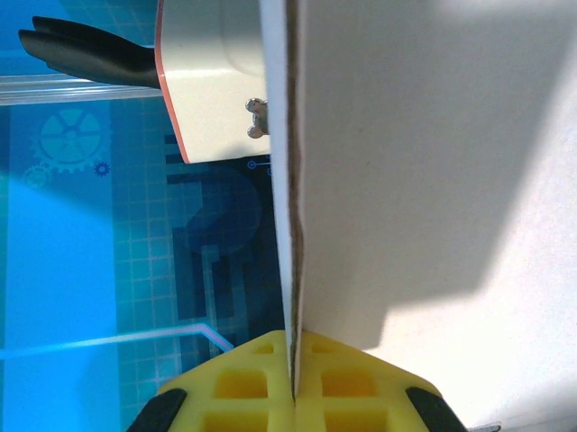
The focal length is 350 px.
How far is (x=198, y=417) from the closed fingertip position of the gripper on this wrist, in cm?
3.9

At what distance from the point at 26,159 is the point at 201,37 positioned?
0.603m

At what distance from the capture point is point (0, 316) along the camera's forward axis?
62.1 cm

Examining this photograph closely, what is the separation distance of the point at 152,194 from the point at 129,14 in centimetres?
31.1

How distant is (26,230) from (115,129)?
0.835ft

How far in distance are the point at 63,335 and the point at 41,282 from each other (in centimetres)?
10.6

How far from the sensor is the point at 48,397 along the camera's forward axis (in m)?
0.605

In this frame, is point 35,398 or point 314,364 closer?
point 314,364

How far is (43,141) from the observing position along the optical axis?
69.0 cm

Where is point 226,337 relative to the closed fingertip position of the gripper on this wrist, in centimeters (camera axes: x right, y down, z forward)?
(-11.8, 18.4, 56.0)

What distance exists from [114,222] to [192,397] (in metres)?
0.691

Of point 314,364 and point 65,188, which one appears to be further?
point 65,188

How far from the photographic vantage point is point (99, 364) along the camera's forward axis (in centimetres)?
62.3

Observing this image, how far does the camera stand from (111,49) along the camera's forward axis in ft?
1.040

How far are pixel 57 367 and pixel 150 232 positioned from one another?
0.282 meters

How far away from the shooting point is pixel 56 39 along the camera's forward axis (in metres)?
0.300

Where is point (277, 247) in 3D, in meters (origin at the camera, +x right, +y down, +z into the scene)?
(-0.025, 0.056, 0.695)

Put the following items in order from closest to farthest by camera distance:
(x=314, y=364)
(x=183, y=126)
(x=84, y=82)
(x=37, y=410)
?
1. (x=314, y=364)
2. (x=183, y=126)
3. (x=37, y=410)
4. (x=84, y=82)

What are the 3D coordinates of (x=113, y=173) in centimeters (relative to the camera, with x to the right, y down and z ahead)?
(-34.8, -9.2, 69.1)

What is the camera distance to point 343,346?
81 mm

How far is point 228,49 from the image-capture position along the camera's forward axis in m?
0.272

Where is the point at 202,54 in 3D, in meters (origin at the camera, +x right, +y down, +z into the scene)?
(-0.067, -0.127, 0.268)

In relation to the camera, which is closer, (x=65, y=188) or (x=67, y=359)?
(x=67, y=359)

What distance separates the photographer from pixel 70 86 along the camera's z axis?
69.2cm

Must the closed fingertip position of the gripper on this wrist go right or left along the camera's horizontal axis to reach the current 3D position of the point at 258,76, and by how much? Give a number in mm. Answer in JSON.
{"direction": "left", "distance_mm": 27}

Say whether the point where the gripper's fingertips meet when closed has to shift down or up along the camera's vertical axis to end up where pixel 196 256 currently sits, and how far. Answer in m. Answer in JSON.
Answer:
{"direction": "down", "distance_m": 0.035}

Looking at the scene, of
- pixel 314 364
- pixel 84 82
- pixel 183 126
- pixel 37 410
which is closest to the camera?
pixel 314 364
